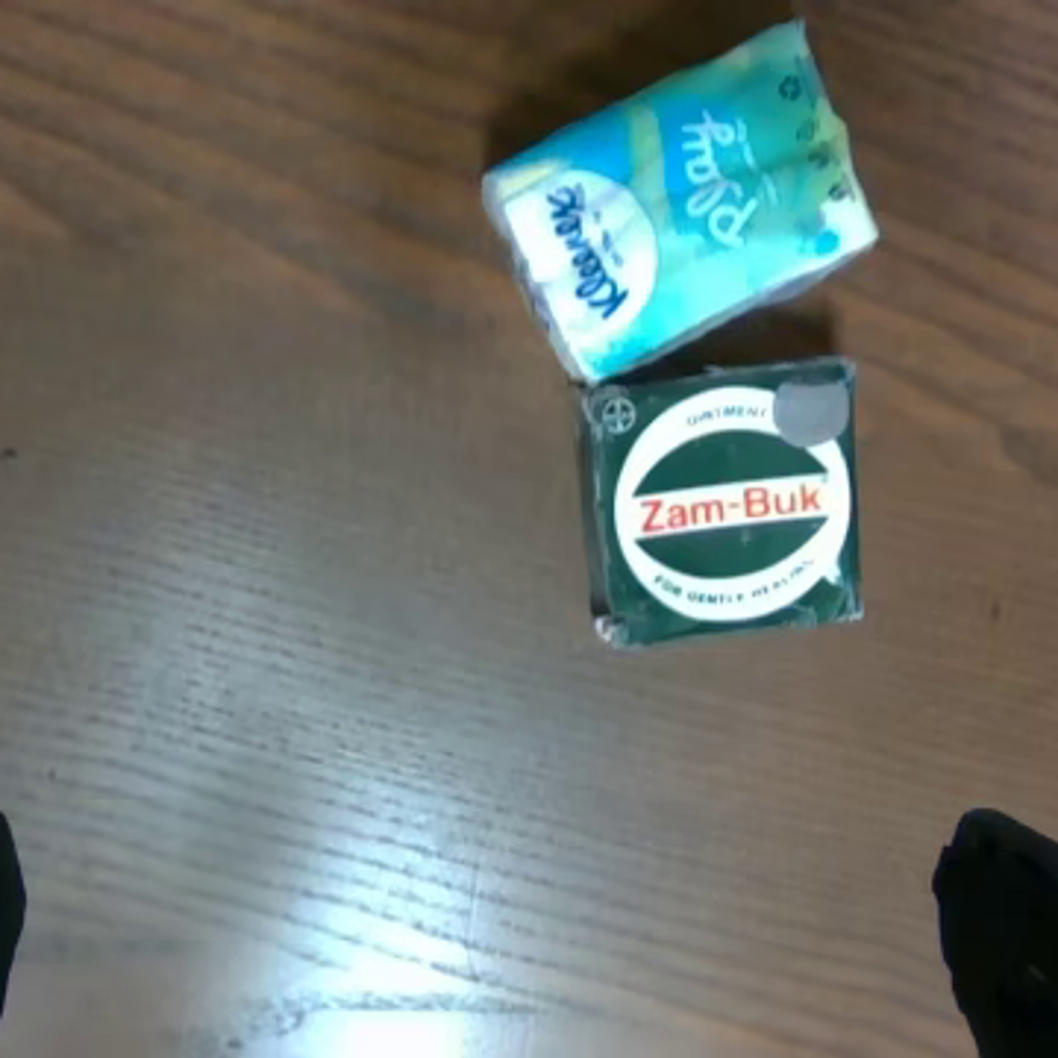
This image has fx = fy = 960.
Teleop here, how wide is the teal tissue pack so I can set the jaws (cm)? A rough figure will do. roughly 5 cm
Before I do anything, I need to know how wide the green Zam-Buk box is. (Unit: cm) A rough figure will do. roughly 6 cm
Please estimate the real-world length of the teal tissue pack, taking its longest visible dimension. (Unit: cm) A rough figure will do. roughly 8 cm
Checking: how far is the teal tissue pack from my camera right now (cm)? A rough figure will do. roughly 20 cm
